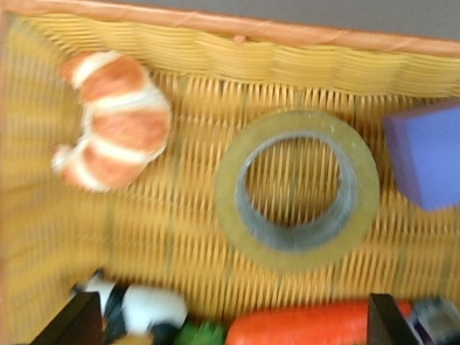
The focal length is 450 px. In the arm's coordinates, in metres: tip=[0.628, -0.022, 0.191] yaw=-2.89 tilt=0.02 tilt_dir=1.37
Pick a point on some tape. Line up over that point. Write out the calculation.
Tape: pixel (232, 204)
Spot straight below the gripper: (251, 207)
Offset right in the image ≈ -0.012 m
Offset up in the image ≈ 0.008 m
Image right, in the arm's axes = (cos(yaw), sin(yaw)) = (cos(-2.89), sin(-2.89)) = (-0.969, -0.249)
Image up, in the arm's axes = (-sin(yaw), cos(yaw)) = (0.249, -0.969)
Move = offset right · image right + offset up · image up = -0.012 · (-0.969, -0.249) + 0.008 · (0.249, -0.969) = (0.014, -0.005) m
Target = tip + move = (0.628, -0.022) + (0.014, -0.005) = (0.642, -0.027) m
Length of the move = √(0.014² + (-0.005)²) = 0.015 m
Lined up before moving (within 0.02 m)? 0.015 < 0.02, so yes
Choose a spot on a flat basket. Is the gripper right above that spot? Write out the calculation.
Flat basket: pixel (294, 34)
Spot straight below the gripper: (251, 207)
Offset right in the image ≈ 0.032 m
Offset up in the image ≈ 0.119 m
Image right, in the arm's axes = (cos(yaw), sin(yaw)) = (cos(-2.89), sin(-2.89)) = (-0.969, -0.249)
Image up, in the arm's axes = (-sin(yaw), cos(yaw)) = (0.249, -0.969)
Move = offset right · image right + offset up · image up = 0.032 · (-0.969, -0.249) + 0.119 · (0.249, -0.969) = (-0.001, -0.123) m
Target = tip + move = (0.628, -0.022) + (-0.001, -0.123) = (0.627, -0.145) m
Length of the move = √((-0.001)² + (-0.123)²) = 0.123 m
Lined up (within 0.02 m)? 0.123 ≥ 0.02, so no
